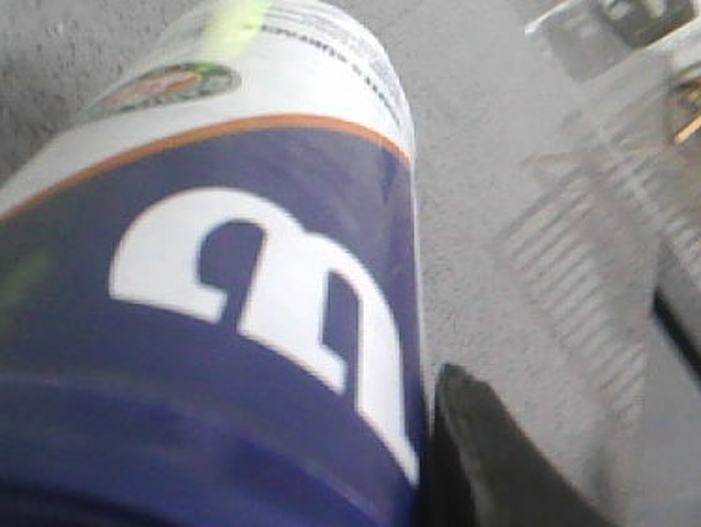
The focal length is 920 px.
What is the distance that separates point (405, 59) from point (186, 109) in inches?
17.52

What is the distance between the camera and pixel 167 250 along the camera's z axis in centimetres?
10.0

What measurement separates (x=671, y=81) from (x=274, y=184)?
3.703 feet

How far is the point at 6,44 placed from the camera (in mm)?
320

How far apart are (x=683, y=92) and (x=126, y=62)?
0.932 meters

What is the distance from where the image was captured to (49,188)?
0.112 m

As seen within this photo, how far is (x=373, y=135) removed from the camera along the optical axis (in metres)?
0.153

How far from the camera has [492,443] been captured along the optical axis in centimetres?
9.9

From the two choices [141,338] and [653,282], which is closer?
[141,338]

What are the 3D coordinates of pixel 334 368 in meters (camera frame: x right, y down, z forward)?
(-0.002, 0.011, 0.096)

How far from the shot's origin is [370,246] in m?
0.120

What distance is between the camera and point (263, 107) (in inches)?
5.38

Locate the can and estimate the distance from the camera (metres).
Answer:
(220, 291), 0.096 metres

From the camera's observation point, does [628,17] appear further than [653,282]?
Yes

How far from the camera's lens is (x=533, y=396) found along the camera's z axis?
0.495 m

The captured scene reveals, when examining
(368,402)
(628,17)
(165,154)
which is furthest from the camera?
(628,17)

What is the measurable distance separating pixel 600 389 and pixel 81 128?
1.596 ft

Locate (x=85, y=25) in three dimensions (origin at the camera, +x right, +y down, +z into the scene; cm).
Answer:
(-10.0, -9.0, 35.4)
